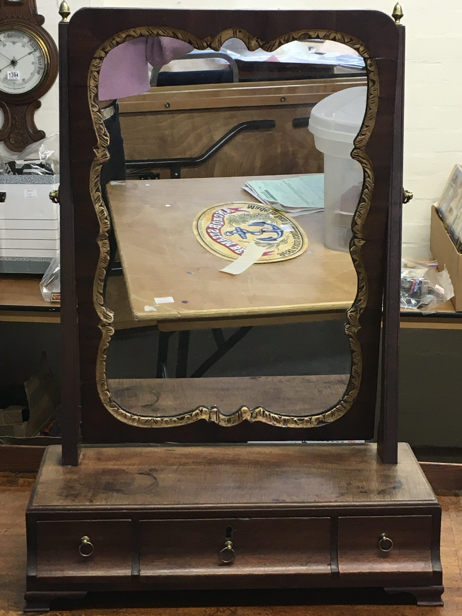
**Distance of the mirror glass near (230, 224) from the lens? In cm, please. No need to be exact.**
About 121 cm

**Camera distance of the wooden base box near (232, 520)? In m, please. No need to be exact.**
About 1.16 m

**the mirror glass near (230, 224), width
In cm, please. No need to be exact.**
About 27 cm

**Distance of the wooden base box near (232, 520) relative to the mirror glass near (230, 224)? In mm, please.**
About 328 mm

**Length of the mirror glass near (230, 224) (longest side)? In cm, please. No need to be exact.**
About 42 cm

